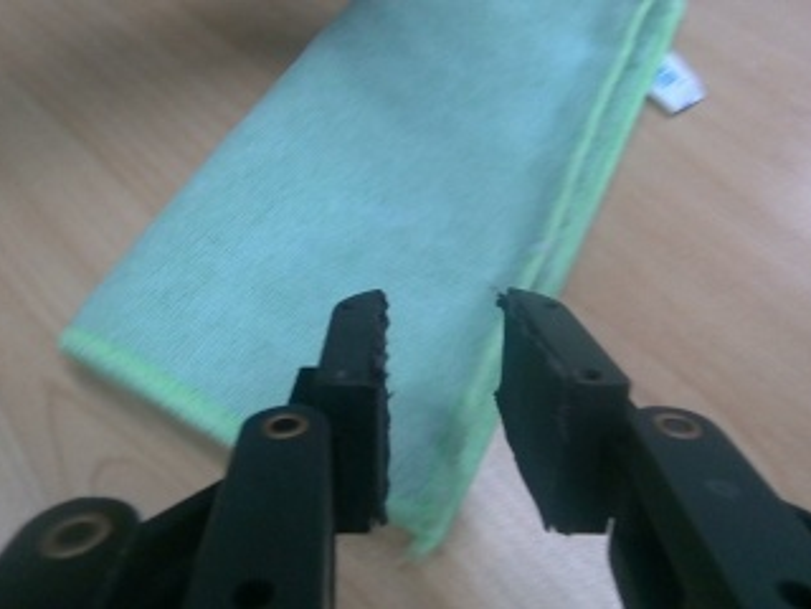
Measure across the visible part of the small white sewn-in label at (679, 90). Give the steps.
Actual size ≈ 2.0 cm
Edges: (659, 70), (693, 104)
Apparent size = √((693 - 659)² + (104 - 70)²) = 48 px
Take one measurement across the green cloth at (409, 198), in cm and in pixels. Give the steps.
Actual size ≈ 13.0 cm
Edges: (252, 112), (561, 282)
Apparent size = √((561 - 252)² + (282 - 112)²) = 353 px
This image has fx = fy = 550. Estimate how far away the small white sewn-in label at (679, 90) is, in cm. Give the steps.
Distance from the camera = focal length · actual size / apparent size = 550 · 2.0 / 48 = 22.9 cm
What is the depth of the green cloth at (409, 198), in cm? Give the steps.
Distance from the camera = focal length · actual size / apparent size = 550 · 13.0 / 353 = 20.3 cm
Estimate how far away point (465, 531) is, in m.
0.145
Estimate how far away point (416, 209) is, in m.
0.190
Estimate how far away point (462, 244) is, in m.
0.183
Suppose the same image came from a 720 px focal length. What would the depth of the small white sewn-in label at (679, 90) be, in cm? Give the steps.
Distance from the camera = focal length · actual size / apparent size = 720 · 2.0 / 48 = 30.0 cm
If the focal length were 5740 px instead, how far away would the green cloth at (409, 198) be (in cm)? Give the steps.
Distance from the camera = focal length · actual size / apparent size = 5740 · 13.0 / 353 = 211.4 cm
